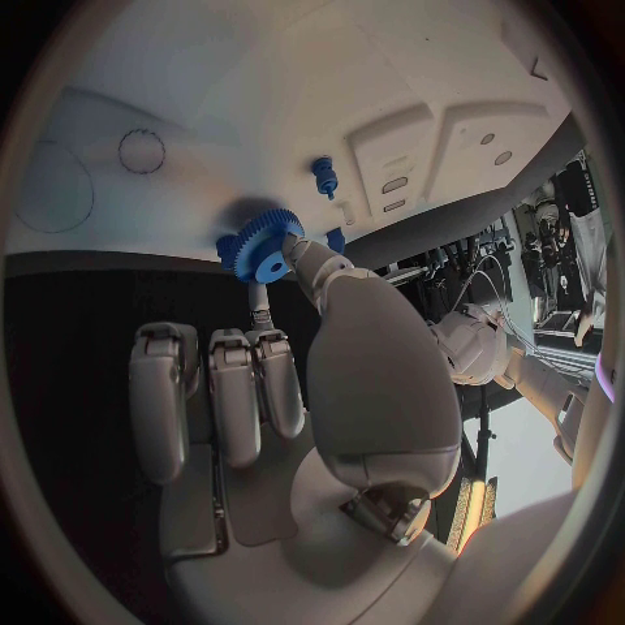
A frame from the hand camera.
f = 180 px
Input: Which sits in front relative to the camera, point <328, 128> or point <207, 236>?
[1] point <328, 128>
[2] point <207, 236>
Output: 1
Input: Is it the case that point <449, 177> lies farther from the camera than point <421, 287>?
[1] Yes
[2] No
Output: 2
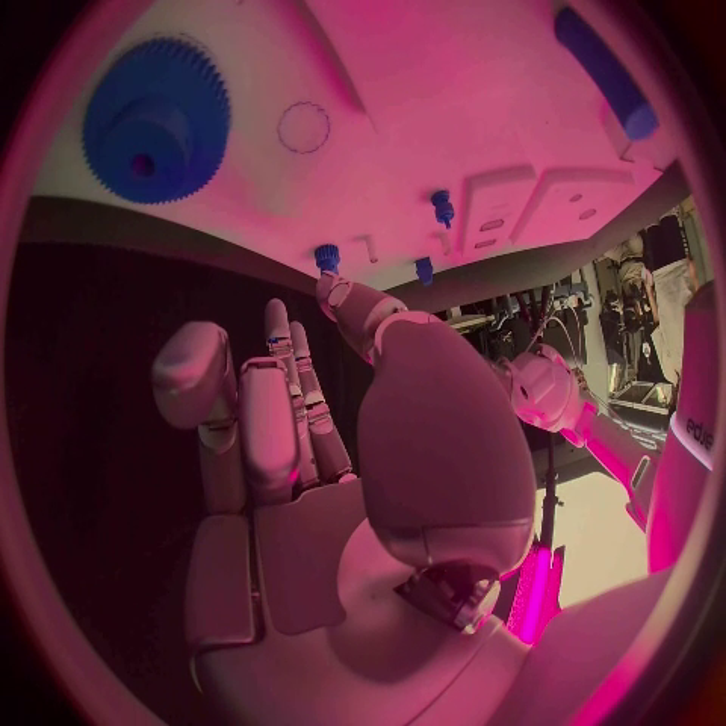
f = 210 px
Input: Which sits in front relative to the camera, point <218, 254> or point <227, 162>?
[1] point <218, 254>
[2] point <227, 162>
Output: 2
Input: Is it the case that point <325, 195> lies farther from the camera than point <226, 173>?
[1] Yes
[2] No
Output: 1
